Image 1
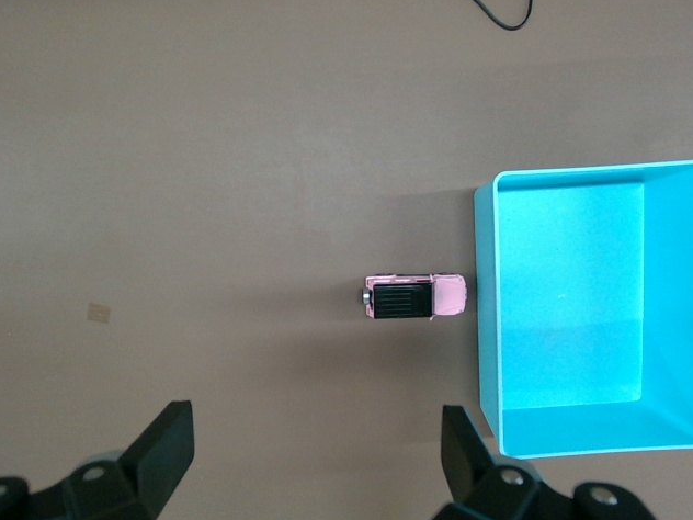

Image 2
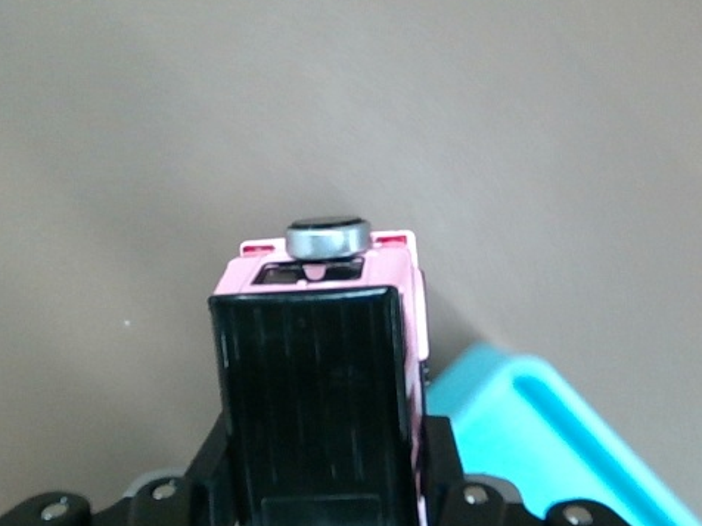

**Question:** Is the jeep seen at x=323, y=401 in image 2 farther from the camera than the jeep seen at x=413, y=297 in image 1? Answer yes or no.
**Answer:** No.

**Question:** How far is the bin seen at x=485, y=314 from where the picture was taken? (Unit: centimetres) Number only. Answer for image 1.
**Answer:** 50.8

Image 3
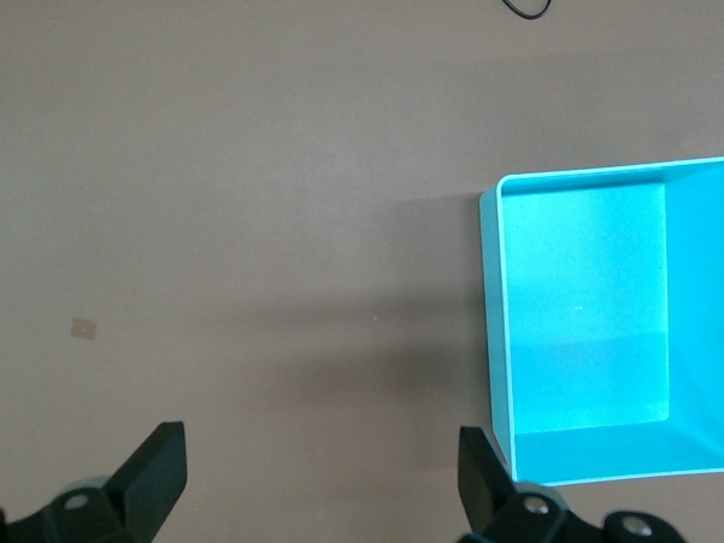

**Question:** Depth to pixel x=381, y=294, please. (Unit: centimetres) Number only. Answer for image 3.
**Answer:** 56.2

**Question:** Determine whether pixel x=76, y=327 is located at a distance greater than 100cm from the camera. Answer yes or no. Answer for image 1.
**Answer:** No.

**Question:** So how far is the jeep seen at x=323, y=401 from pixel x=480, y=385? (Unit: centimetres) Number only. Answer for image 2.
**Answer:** 16.1

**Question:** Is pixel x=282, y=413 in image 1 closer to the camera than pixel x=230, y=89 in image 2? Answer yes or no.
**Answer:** No.

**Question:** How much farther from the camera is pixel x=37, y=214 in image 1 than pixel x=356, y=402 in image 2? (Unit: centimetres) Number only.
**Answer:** 42.3

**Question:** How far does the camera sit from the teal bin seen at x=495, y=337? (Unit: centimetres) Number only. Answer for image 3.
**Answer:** 51.4

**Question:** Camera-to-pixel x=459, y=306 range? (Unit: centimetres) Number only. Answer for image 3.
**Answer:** 56.4

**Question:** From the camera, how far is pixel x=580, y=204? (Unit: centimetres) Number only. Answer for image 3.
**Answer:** 55.2

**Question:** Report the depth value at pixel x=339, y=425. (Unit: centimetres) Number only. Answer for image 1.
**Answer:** 57.2

